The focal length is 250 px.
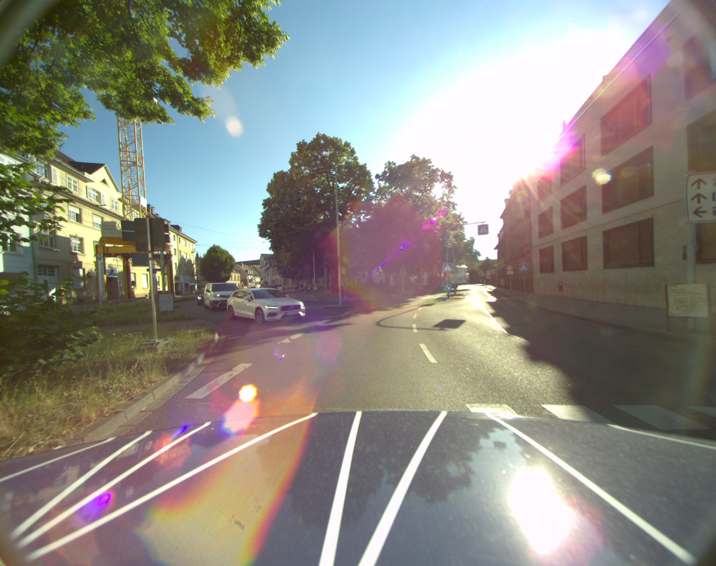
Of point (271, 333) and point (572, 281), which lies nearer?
point (271, 333)

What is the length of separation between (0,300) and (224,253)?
68698 mm

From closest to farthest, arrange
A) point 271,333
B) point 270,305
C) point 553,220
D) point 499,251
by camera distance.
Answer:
point 271,333 < point 270,305 < point 553,220 < point 499,251

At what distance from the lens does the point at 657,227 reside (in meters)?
10.4

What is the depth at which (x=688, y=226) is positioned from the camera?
633cm

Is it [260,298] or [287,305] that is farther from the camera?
[260,298]

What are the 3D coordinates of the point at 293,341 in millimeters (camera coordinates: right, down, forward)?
(-1941, 1630, 7395)

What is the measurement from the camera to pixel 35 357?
376 centimetres

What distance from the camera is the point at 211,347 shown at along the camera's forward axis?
643 centimetres

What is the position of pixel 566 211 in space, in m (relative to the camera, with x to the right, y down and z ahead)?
(14.40, -5.13, 17.49)

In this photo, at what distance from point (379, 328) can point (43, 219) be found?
8.35m

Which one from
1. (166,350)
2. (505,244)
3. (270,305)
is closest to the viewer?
(166,350)

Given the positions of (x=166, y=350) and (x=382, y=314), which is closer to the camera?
(x=166, y=350)

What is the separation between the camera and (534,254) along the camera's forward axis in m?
23.8

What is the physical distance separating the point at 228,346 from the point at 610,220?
1840 cm

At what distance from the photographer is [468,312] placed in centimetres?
1342

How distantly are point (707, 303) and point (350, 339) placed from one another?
40.7 ft

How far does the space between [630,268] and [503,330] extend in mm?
9208

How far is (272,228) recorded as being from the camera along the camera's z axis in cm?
2336

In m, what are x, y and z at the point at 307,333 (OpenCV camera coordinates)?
(-1.74, 1.62, 8.46)

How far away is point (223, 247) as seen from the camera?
7086 centimetres

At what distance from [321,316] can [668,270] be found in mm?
14722

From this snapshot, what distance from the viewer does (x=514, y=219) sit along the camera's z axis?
32962 millimetres
